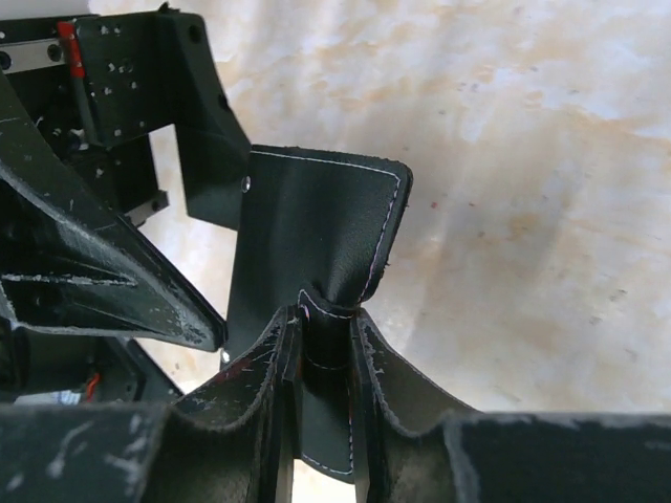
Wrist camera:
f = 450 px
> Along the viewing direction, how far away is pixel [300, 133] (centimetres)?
29.8 centimetres
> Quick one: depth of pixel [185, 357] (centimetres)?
36.0 centimetres
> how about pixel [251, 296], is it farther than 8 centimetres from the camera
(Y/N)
Y
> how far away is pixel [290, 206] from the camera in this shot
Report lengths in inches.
6.1 inches
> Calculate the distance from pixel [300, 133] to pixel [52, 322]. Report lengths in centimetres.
18.3 centimetres
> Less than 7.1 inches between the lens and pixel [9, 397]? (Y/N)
N
